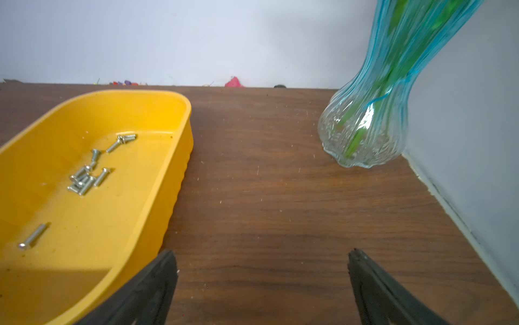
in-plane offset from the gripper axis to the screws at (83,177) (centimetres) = left: 22.8 and down: 3.6
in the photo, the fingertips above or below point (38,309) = above
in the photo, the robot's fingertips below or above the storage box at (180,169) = below
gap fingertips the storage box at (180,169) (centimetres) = 15.9
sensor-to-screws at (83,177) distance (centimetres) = 23.4
